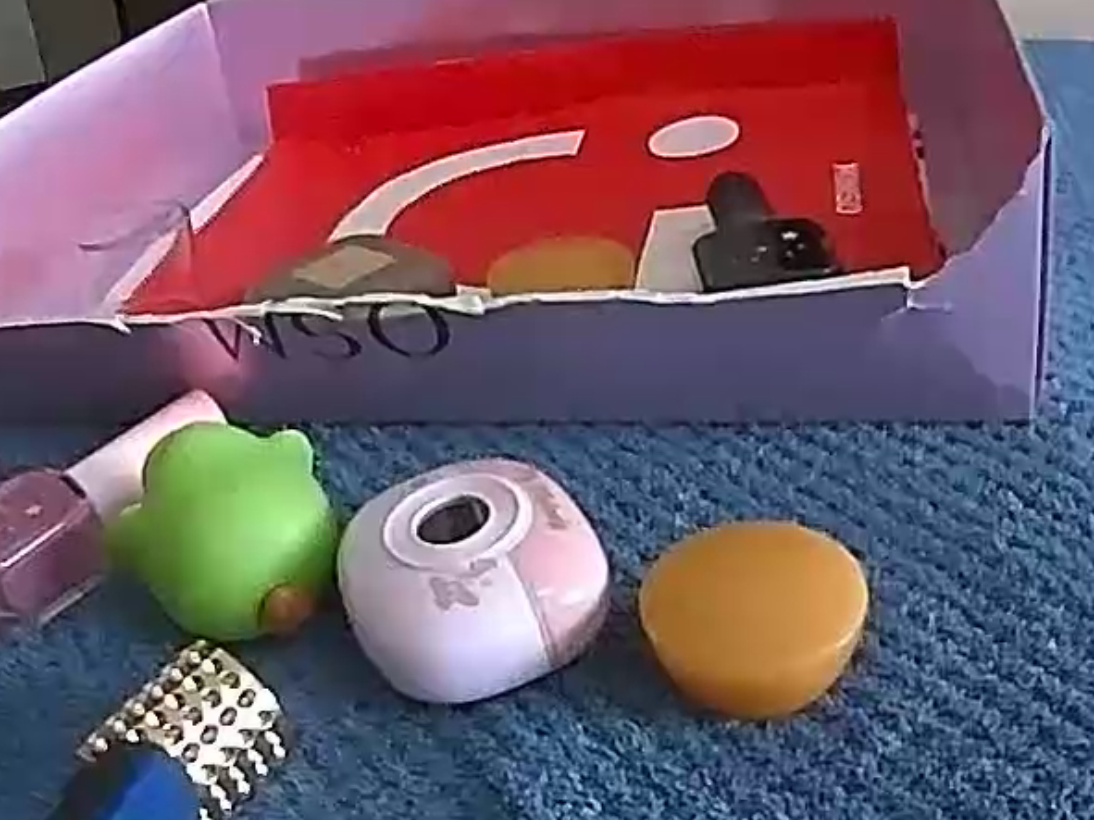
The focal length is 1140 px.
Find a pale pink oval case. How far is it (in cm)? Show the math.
Location: (476, 593)
Opposite edges: (354, 632), (593, 527)
Size in the image = √((593 − 354)² + (632 − 527)²) = 261 px
Actual size ≈ 4.5 cm
Distance from the camera = focal length × actual size / size in the image = 1140 × 4.5 / 261 = 19.7 cm
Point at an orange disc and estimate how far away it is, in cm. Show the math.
Location: (754, 621)
Opposite edges: (639, 621), (869, 621)
Size in the image = 869 − 639 = 230 px
Actual size ≈ 3.7 cm
Distance from the camera = focal length × actual size / size in the image = 1140 × 3.7 / 230 = 18.3 cm
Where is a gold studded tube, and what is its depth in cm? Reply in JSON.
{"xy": [193, 732], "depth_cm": 16.4}
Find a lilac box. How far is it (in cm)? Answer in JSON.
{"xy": [476, 361], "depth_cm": 24.7}
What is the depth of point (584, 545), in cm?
19.5
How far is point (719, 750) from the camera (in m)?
0.178
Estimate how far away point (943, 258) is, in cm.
30.6
